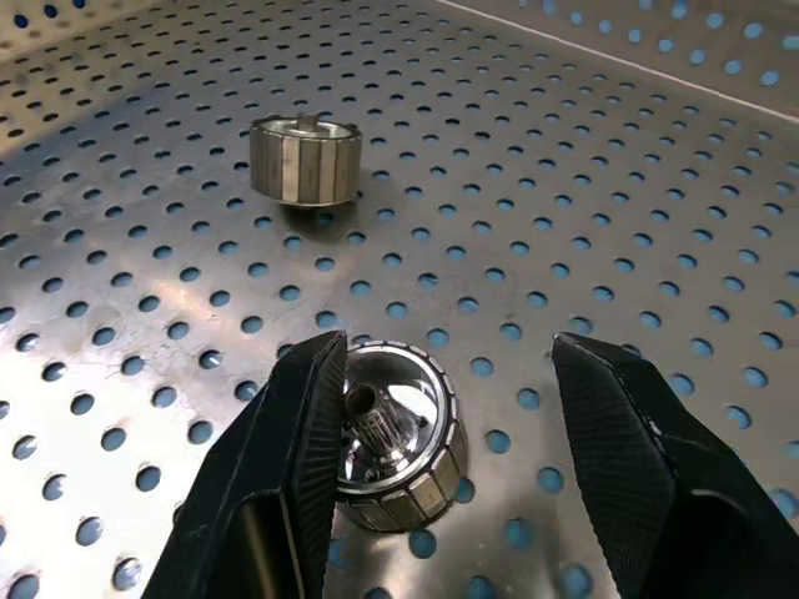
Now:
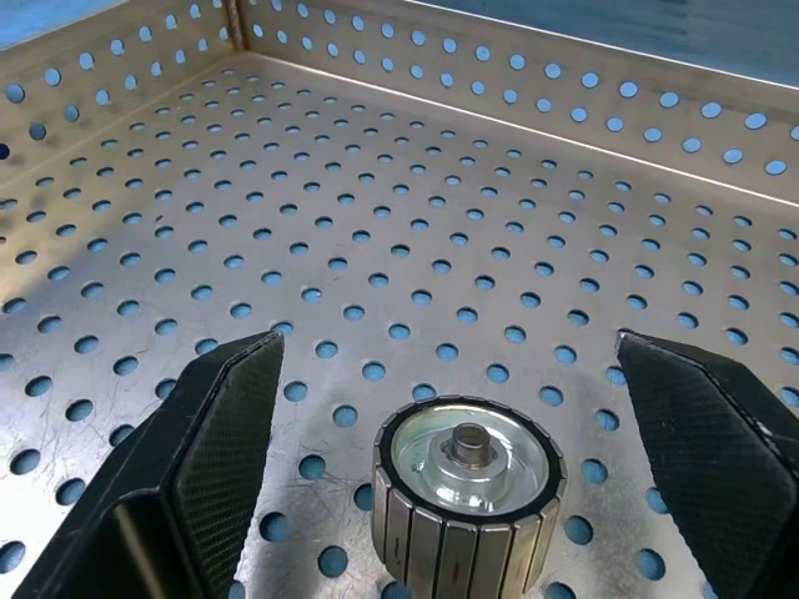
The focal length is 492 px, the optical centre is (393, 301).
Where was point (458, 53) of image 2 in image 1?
out of view
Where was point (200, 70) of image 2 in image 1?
out of view
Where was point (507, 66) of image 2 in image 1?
out of view
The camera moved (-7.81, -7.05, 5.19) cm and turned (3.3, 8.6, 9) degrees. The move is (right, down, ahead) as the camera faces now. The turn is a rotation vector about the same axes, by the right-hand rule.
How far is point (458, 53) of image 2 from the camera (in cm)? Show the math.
Match in image 1: out of view, so can't triangulate
Depth by eye ≈ 22.0 cm
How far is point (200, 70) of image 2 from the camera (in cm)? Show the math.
Match in image 1: out of view, so can't triangulate
Depth by eye ≈ 24.8 cm
